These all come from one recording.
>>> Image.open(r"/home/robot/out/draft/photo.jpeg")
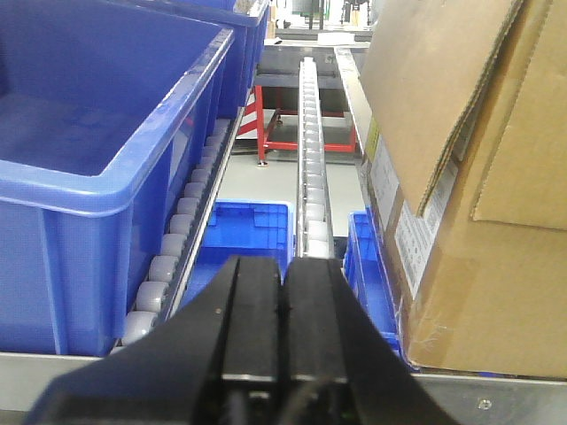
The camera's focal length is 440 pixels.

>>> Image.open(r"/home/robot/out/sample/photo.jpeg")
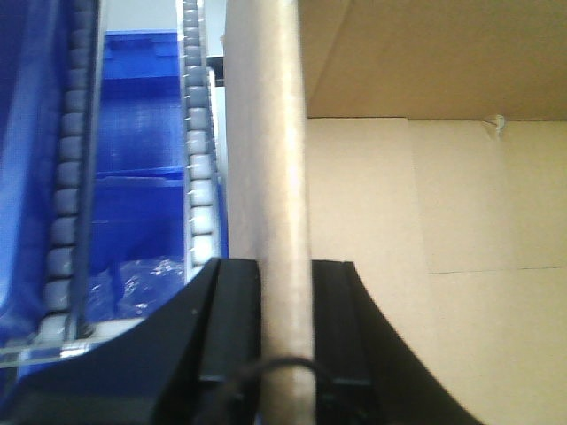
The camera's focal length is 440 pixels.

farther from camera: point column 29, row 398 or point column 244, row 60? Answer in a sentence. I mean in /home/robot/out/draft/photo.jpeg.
The farther one is point column 244, row 60.

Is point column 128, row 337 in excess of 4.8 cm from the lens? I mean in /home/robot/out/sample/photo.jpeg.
yes

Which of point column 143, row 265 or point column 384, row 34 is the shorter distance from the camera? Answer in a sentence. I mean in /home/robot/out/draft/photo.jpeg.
The closer one is point column 143, row 265.

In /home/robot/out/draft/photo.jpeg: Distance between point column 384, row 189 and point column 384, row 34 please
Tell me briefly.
roughly 16.2 cm

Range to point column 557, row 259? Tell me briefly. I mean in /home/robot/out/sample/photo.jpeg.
About 35.5 cm.

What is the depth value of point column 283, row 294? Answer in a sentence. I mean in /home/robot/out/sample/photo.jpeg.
I'd say 9.3 cm.

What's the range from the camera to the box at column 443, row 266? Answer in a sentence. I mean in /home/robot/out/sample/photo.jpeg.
Its depth is about 33.3 cm.

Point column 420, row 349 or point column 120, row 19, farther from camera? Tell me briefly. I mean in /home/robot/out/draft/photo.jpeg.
Point column 120, row 19, by depth.

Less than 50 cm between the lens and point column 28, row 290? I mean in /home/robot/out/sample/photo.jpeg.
yes

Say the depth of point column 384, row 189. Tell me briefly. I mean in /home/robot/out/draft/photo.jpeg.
Estimated at 47.8 cm.

